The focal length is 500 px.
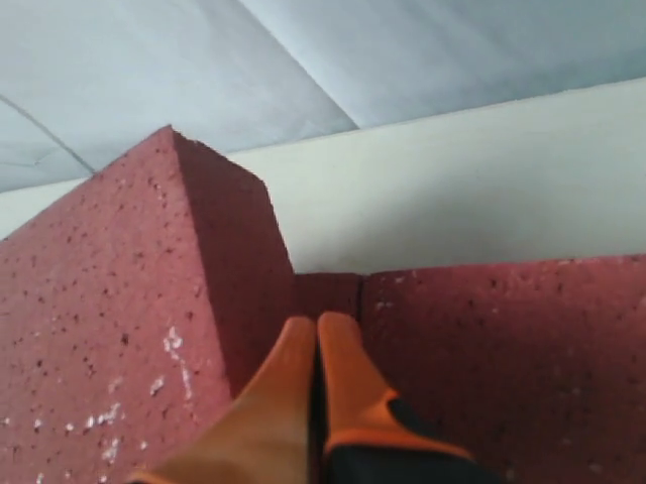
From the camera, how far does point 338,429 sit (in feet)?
0.237

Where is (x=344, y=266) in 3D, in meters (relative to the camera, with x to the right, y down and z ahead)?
(0.010, 0.020, 0.217)

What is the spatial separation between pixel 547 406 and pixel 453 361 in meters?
0.025

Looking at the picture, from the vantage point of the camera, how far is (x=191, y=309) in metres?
0.119

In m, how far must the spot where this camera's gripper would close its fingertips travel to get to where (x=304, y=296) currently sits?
0.047

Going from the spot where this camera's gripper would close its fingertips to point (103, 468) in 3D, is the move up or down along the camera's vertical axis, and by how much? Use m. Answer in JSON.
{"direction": "down", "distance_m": 0.027}

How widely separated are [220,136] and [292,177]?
0.215 ft

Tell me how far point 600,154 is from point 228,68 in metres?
0.158

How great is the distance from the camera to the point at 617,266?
127mm

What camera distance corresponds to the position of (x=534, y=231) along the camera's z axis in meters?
0.182

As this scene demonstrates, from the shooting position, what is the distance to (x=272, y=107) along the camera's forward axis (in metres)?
0.255

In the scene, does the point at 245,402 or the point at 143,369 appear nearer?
the point at 245,402

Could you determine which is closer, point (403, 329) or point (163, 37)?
point (403, 329)

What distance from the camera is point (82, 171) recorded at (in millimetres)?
360

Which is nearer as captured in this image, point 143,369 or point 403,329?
point 143,369

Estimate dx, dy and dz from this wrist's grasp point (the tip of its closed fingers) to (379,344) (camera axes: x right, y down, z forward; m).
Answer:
(0.018, 0.005, 0.030)

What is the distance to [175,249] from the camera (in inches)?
4.99

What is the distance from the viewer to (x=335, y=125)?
26.4 cm

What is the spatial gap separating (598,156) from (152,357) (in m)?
0.162

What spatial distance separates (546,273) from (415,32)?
0.111 meters

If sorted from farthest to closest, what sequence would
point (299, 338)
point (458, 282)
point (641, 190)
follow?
point (641, 190) → point (458, 282) → point (299, 338)

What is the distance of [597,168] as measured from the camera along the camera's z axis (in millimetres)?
179

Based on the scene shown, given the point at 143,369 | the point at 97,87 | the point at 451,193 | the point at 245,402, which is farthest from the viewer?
the point at 97,87

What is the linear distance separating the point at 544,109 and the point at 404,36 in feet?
0.204

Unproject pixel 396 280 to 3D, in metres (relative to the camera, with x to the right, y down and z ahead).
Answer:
(0.023, 0.018, 0.153)

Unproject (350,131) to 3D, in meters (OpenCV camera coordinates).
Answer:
(0.014, -0.044, 0.244)

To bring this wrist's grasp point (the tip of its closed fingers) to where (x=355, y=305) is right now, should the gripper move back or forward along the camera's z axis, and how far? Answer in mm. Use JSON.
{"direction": "forward", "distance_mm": 37}
